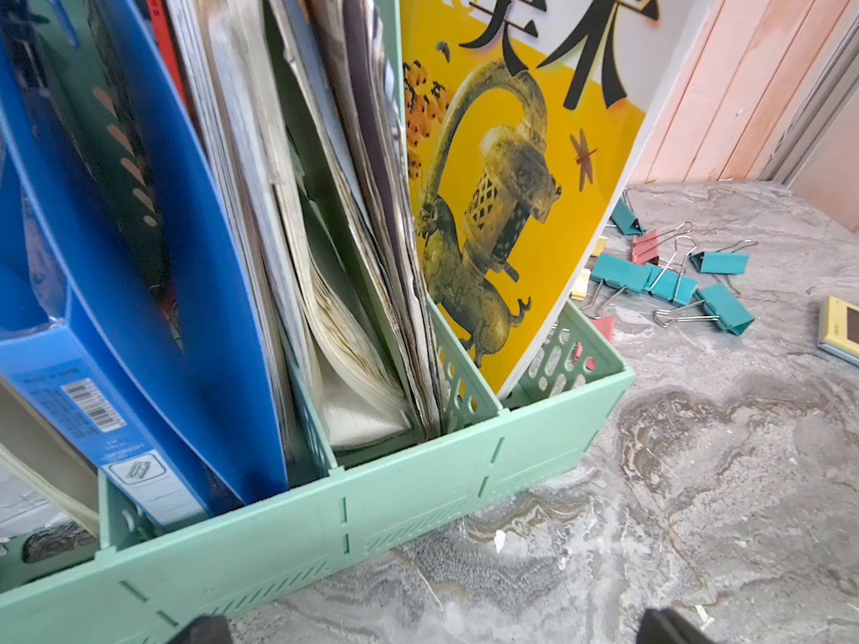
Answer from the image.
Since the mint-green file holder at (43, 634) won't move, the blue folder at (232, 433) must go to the left in the image to meet it.
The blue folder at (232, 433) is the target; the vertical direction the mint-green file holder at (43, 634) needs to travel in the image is up.
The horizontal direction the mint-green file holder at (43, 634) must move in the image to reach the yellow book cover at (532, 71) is right.
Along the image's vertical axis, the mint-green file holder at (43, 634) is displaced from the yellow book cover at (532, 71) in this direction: down.
